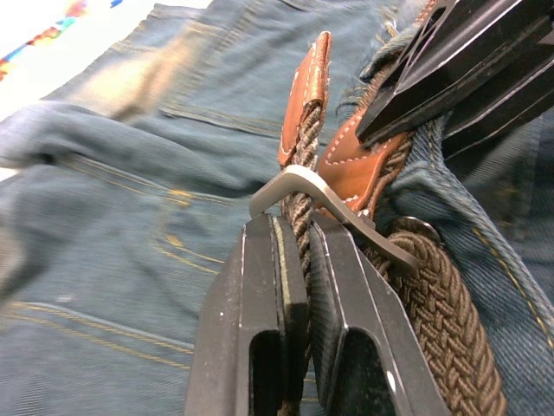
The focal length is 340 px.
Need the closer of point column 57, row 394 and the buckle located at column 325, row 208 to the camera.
The buckle located at column 325, row 208
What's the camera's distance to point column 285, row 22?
288mm
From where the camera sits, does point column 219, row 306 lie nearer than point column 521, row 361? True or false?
True
